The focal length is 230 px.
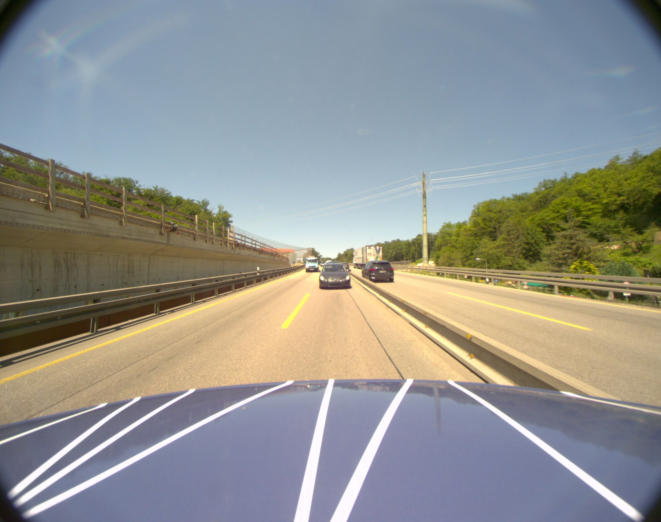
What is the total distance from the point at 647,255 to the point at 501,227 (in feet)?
90.5

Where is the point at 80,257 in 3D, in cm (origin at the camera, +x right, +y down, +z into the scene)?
(-1043, -24, 963)

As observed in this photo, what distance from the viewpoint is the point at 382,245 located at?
3539 cm

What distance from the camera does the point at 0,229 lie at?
6540 mm

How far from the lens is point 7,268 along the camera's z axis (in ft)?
24.4

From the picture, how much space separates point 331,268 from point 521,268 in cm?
6533

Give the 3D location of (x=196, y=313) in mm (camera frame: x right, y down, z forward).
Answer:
(-4636, 1727, 7970)

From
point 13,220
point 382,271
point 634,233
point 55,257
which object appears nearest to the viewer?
point 13,220

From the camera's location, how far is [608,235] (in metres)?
52.0

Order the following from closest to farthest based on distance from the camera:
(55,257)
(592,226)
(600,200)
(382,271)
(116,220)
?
1. (55,257)
2. (116,220)
3. (382,271)
4. (592,226)
5. (600,200)

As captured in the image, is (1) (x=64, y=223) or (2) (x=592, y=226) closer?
(1) (x=64, y=223)

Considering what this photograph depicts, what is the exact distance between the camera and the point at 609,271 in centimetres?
2569

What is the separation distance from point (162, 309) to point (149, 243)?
5336 millimetres

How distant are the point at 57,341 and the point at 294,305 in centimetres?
611

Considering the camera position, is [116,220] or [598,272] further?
[598,272]

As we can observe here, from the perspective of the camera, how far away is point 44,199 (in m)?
7.48

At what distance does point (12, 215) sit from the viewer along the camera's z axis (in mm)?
6788

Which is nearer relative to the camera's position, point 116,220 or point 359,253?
point 116,220

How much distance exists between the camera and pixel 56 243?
27.1 feet

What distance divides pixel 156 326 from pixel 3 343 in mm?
2833

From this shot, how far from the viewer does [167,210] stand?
43.4ft

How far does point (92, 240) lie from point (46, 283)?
2011mm

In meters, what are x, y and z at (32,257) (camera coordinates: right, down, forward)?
(-10.41, -0.20, 8.08)
